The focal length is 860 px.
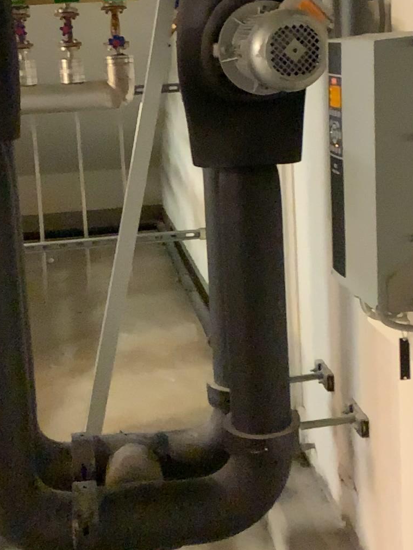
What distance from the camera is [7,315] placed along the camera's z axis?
2042 mm

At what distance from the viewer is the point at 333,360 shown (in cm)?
245

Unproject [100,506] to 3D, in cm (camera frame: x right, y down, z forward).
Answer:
(-26, 56, 218)

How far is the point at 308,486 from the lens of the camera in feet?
8.90

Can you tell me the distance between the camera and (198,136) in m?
2.01

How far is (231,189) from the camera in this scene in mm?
2136

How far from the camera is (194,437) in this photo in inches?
98.8

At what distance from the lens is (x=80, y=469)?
7.63 feet

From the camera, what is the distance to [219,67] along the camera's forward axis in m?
1.80

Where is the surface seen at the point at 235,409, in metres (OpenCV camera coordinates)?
(0.08, 0.35, 2.36)

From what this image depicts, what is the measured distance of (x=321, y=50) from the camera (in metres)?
1.52

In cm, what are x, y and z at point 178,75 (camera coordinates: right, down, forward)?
(-7, -48, 206)
